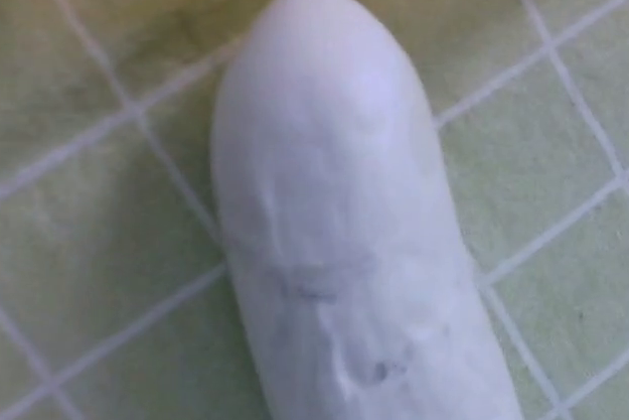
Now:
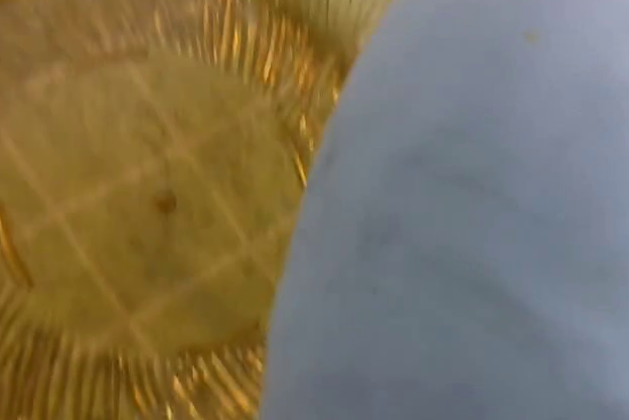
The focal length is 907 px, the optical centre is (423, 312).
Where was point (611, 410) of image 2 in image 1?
moved
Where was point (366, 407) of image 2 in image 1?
moved
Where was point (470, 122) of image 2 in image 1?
moved
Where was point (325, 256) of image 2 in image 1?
moved
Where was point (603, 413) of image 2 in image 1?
moved
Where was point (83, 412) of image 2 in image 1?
out of view
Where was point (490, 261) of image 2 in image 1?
moved
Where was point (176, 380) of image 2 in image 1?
out of view
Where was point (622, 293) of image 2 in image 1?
moved
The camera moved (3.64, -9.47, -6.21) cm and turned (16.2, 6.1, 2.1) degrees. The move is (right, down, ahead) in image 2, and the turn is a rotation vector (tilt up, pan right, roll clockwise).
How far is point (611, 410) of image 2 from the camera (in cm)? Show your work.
Same point in image 1: it moved, so can't triangulate
Estimated depth ≈ 8.4 cm
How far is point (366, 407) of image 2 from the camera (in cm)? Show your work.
Same point in image 1: it moved, so can't triangulate
Estimated depth ≈ 8.6 cm
